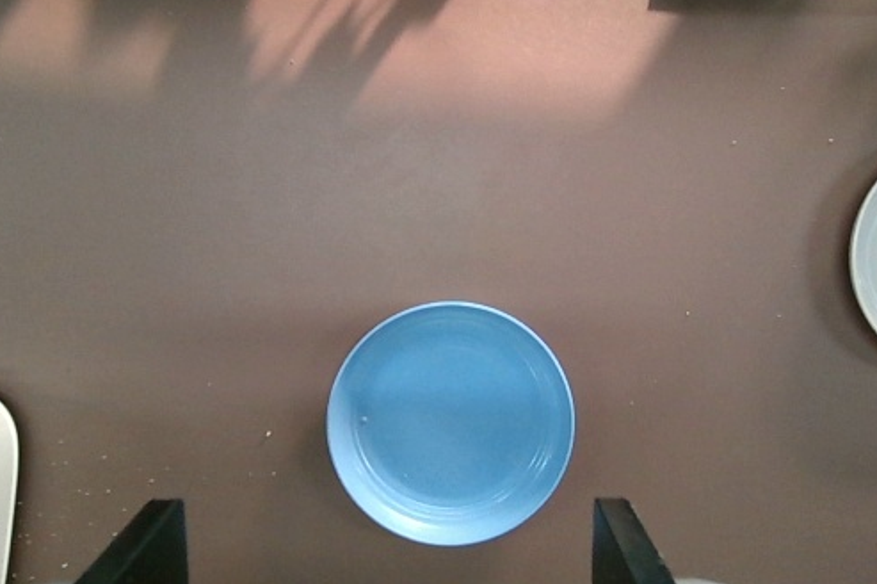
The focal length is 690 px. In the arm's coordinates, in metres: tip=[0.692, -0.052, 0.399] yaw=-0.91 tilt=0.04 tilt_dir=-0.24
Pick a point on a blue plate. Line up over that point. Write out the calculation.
Blue plate: pixel (452, 399)
Going straight down, the gripper lands at: (408, 297)
Offset right in the image ≈ 0.034 m
Offset up in the image ≈ -0.085 m
Image right, in the arm's axes = (cos(yaw), sin(yaw)) = (cos(-0.91), sin(-0.91)) = (0.614, -0.790)
Image up, in the arm's axes = (-sin(yaw), cos(yaw)) = (0.790, 0.614)
Move = offset right * image right + offset up * image up = 0.034 * (0.614, -0.790) + (-0.085) * (0.790, 0.614) = (-0.046, -0.079) m
Goal = tip + move = (0.692, -0.052) + (-0.046, -0.079) = (0.646, -0.131) m
Distance to move = sqrt((-0.046)^2 + (-0.079)^2) = 0.091 m
Lined up to begin with (within 0.02 m)? 0.091 >= 0.02, so no
